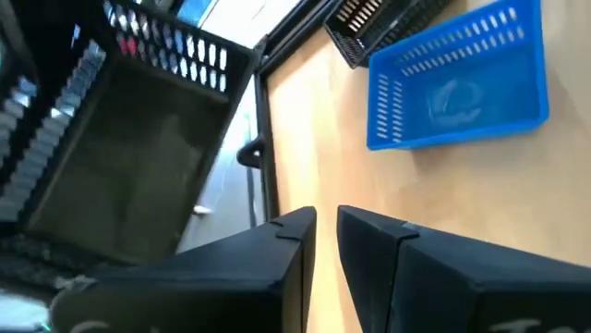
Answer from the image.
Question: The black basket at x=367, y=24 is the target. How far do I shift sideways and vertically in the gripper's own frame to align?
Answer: It's 9.3 centimetres right and 10.9 centimetres up.

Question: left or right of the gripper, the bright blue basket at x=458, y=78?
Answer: Should be right.

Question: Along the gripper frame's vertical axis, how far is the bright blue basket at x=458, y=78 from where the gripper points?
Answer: Move the gripper 3.9 centimetres up.

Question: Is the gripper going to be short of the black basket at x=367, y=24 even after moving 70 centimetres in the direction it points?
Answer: no

